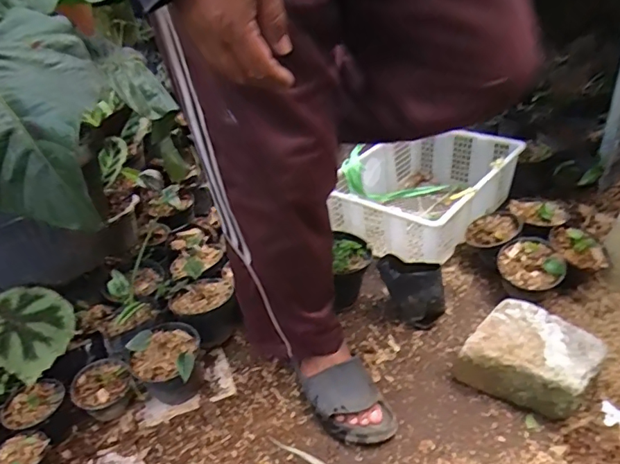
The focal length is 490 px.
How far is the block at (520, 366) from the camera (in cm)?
91.0
